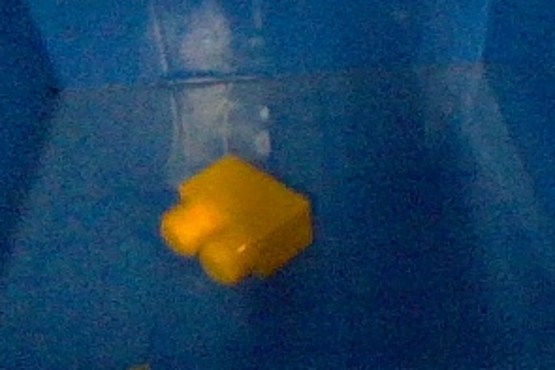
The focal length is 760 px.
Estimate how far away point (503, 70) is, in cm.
50.2
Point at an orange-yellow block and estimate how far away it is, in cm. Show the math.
Pixel: (237, 220)
Opposite edges: (179, 189), (291, 257)
Size in pixels = sqrt((291 - 179)^2 + (257 - 189)^2) = 131 px
Actual size: about 7.0 cm
Distance = focal length * actual size / size in pixels = 760 * 7.0 / 131 = 40.6 cm
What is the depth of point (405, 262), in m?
0.412
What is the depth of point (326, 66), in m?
0.540
